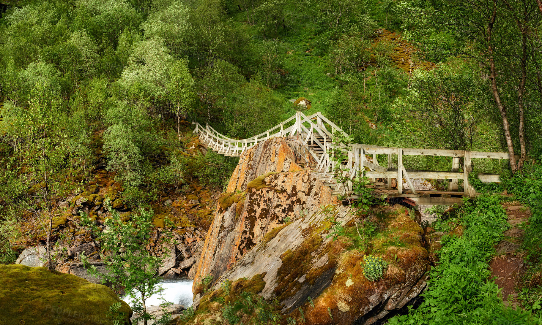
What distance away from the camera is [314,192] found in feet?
33.2

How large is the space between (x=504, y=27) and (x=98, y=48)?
32.7 m

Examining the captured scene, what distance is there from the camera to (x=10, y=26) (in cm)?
3136

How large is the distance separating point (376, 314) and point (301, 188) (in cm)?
520

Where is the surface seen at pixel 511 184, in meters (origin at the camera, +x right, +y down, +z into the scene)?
(5.06, 0.46, 7.09)

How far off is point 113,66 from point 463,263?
3213 centimetres

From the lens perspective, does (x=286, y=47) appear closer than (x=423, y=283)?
No

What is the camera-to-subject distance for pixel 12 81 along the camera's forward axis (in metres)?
23.7

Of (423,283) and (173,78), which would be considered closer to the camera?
(423,283)

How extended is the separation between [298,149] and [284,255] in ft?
19.9

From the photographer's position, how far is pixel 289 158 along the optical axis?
42.0 ft

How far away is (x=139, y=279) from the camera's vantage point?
8141 millimetres

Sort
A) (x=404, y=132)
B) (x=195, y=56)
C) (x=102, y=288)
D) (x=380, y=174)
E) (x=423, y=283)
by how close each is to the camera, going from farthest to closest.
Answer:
(x=195, y=56) → (x=404, y=132) → (x=102, y=288) → (x=380, y=174) → (x=423, y=283)

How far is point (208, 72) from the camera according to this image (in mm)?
30109

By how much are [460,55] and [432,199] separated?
441 centimetres

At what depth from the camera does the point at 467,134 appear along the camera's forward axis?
11.2m

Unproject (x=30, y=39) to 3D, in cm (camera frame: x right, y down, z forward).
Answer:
(-2077, -1064, 2905)

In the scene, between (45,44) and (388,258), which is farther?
(45,44)

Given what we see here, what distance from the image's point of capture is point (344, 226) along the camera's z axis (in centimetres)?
707

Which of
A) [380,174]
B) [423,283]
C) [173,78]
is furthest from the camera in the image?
[173,78]

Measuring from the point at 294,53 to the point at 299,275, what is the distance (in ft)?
120

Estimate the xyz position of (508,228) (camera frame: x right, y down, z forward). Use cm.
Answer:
(414, 115, 588)

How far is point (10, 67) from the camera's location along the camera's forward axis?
24109mm
